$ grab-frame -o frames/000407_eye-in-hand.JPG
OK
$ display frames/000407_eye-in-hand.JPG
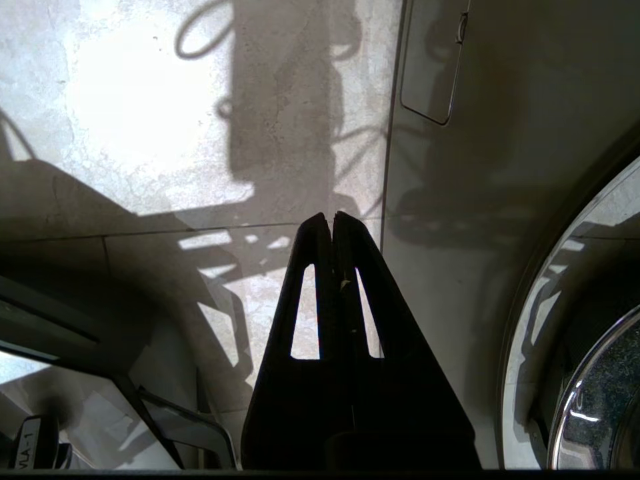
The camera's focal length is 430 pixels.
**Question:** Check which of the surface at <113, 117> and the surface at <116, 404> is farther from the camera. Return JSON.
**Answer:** {"answer": "surface at <113, 117>"}

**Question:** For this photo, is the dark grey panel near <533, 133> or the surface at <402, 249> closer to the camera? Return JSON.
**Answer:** {"answer": "dark grey panel near <533, 133>"}

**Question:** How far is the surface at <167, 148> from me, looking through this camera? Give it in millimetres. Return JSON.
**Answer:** {"answer_mm": 486}

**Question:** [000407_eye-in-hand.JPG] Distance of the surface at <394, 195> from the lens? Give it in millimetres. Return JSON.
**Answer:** {"answer_mm": 536}

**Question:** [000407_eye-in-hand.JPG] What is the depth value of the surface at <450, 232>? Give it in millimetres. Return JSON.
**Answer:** {"answer_mm": 415}

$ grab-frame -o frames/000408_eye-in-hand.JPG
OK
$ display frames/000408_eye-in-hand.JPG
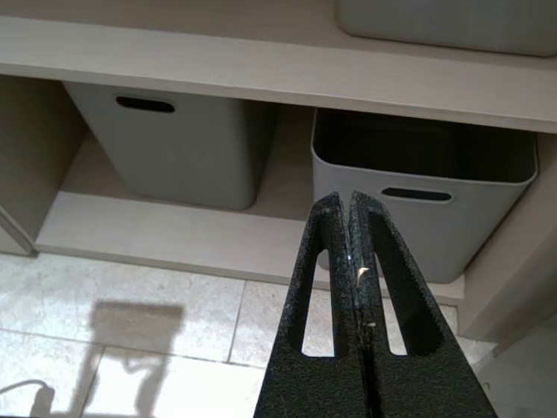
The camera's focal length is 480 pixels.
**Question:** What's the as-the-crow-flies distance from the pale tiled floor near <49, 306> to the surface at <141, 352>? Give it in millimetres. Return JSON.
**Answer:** {"answer_mm": 181}

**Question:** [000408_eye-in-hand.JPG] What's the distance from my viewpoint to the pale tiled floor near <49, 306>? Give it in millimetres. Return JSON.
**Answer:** {"answer_mm": 823}

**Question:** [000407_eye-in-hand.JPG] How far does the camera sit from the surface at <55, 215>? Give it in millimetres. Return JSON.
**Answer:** {"answer_mm": 489}

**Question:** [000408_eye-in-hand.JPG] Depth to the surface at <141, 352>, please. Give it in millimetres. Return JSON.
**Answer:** {"answer_mm": 776}

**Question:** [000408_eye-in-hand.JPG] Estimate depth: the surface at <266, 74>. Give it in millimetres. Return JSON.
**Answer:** {"answer_mm": 469}

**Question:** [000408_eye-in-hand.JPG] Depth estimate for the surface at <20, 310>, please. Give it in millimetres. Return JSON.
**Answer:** {"answer_mm": 820}

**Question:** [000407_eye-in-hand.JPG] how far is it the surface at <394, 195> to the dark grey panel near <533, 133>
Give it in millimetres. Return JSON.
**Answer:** {"answer_mm": 244}

